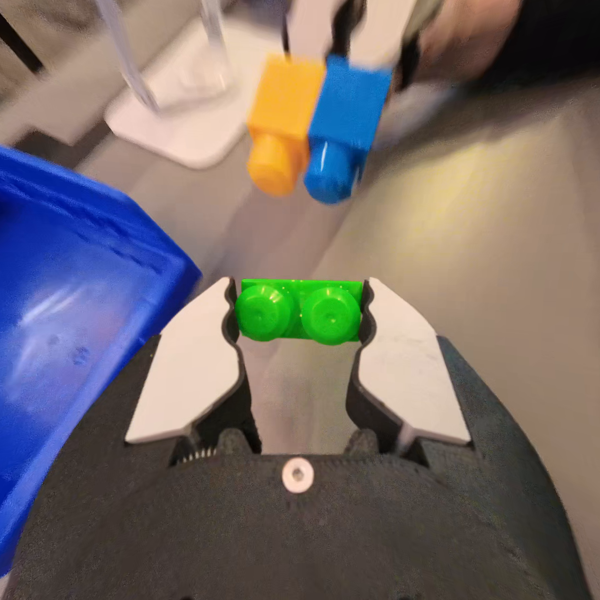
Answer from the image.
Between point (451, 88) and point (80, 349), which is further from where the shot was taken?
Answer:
point (451, 88)
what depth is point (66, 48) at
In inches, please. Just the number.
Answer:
69.6
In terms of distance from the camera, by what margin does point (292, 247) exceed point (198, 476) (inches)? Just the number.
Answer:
7.4
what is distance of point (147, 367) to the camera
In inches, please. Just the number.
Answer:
3.0
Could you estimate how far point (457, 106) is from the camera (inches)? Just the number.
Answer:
10.9
